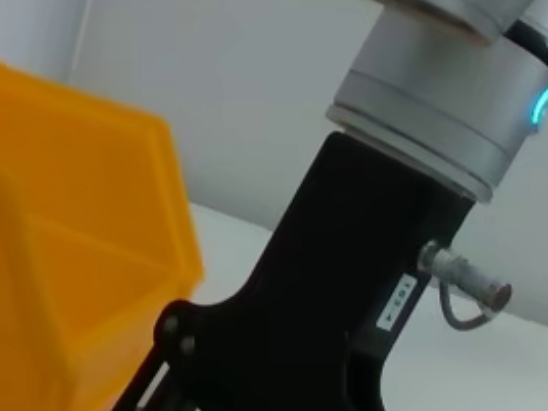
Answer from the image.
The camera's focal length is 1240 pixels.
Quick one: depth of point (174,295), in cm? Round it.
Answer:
Its depth is about 52cm.
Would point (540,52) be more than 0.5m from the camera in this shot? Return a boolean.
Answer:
False
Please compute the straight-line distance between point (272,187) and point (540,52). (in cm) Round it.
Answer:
Around 53cm, point to point.
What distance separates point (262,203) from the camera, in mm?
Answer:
Approximately 889mm.
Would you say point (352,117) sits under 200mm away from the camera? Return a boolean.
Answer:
False
